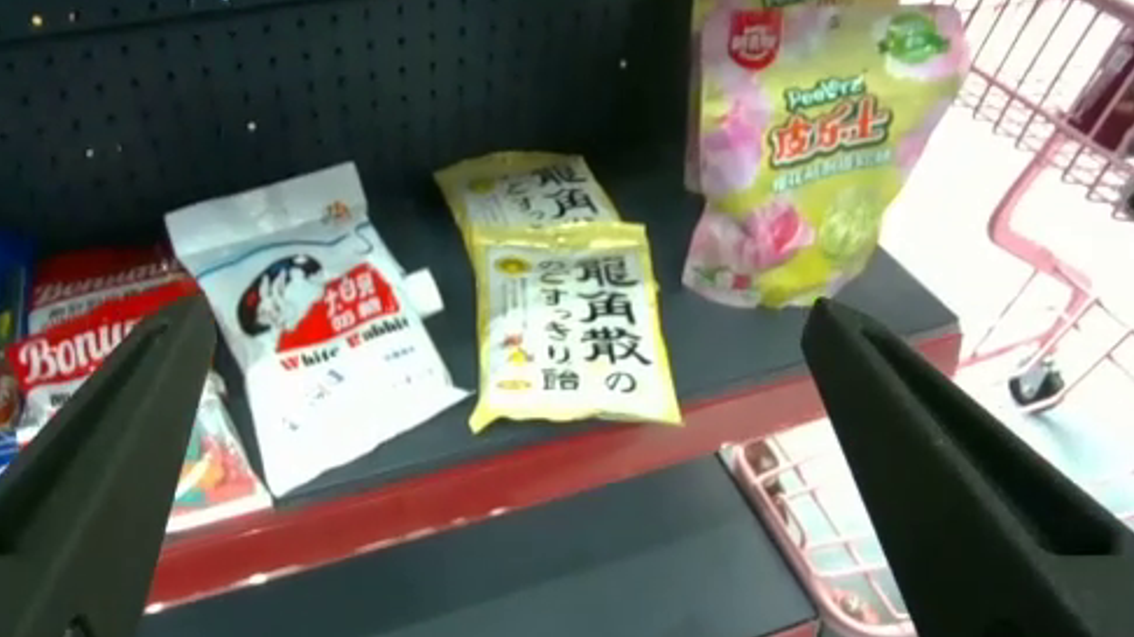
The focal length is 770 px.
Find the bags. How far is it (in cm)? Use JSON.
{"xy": [316, 332], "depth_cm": 49.3}
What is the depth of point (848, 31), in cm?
48.0
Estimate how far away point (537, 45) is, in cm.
61.3
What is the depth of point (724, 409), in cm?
52.3
